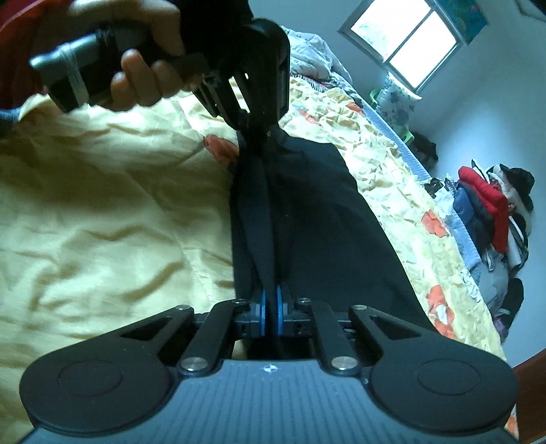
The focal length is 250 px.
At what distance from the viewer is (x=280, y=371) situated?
2.14 inches

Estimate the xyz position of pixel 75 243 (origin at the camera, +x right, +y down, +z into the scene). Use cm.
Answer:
(-10.9, 0.7, 11.2)

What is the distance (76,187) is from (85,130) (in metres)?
0.066

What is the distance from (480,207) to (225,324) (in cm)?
184.2

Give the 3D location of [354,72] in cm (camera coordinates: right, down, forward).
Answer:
(72.9, -138.9, 186.5)

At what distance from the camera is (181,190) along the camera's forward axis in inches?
7.11

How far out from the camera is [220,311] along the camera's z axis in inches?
3.39

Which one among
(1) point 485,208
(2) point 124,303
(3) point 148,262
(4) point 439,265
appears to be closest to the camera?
(2) point 124,303

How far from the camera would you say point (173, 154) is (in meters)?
0.199

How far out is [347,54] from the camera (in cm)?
174.9

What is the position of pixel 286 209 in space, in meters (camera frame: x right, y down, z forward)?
(0.012, -0.017, 0.218)

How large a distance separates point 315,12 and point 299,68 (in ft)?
4.059

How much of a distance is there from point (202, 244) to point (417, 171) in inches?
39.48

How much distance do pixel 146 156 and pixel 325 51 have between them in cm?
128.4

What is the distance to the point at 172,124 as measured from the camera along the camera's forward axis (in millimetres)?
225

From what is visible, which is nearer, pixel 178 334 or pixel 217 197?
pixel 178 334

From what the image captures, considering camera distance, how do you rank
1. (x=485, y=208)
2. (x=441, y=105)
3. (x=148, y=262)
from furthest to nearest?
(x=441, y=105) → (x=485, y=208) → (x=148, y=262)

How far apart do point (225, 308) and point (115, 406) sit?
2.22 inches

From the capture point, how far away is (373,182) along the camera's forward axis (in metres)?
0.427

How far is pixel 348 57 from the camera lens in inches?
69.50

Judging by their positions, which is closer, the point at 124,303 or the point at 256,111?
the point at 124,303

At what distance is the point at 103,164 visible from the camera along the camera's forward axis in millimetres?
153
